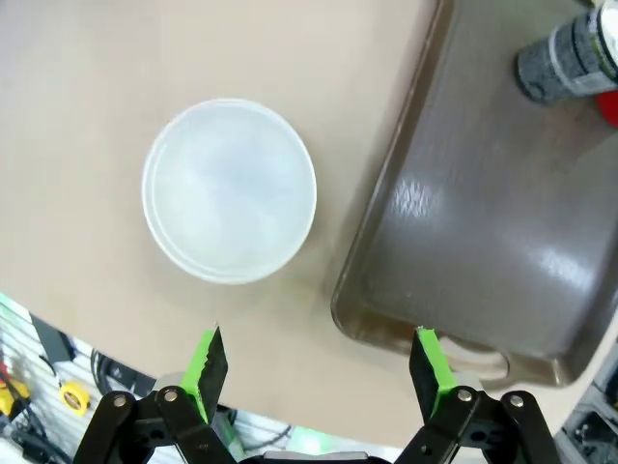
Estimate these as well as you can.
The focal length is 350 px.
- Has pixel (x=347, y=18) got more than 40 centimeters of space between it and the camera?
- No.
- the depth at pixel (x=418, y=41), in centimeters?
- Estimated at 23 centimeters.
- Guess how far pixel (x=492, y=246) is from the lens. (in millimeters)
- Roughly 266 millimeters from the viewpoint.
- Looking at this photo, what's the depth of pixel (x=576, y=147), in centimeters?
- Roughly 24 centimeters from the viewpoint.
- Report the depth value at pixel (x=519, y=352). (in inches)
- The depth is 11 inches.
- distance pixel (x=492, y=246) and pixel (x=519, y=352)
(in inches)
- Looks like 5 inches.
